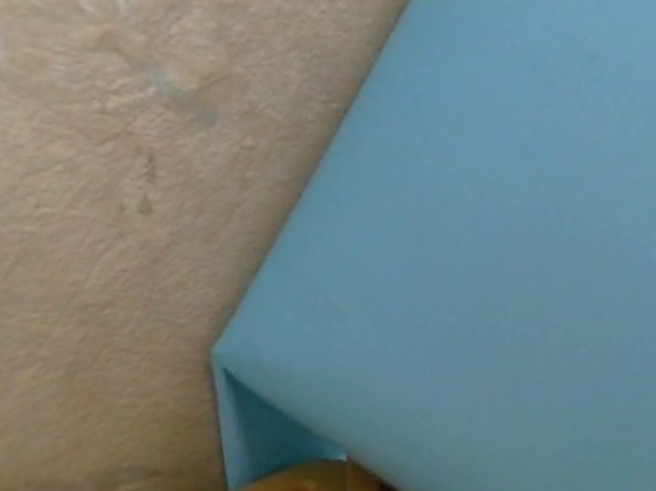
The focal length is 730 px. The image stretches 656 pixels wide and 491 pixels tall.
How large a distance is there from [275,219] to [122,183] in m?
0.020

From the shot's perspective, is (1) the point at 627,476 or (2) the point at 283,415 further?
(2) the point at 283,415

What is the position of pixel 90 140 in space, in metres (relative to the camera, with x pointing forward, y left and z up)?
(0.068, 0.022, 0.010)

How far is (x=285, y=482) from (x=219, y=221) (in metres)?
0.031

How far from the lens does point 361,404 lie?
65 millimetres

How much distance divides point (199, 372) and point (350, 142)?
0.101 feet

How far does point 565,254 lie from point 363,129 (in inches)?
1.14

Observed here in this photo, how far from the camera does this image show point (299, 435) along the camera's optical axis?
8.9cm

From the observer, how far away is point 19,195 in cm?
6.5

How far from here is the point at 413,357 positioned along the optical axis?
0.206ft

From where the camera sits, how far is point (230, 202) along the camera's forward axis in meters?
0.080

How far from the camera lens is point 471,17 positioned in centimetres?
7.2

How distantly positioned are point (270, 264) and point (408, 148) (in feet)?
0.070

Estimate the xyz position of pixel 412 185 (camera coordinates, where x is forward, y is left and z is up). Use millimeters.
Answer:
(69, -8, 6)

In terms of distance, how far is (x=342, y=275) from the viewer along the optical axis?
0.232 feet

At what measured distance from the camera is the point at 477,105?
0.068 m

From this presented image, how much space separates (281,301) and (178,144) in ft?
0.063

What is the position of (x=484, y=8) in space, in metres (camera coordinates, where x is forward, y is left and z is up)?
(0.072, -0.016, 0.024)

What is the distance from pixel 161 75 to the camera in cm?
7.2

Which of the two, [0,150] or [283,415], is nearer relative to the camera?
[0,150]

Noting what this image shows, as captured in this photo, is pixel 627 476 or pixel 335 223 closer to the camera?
pixel 627 476
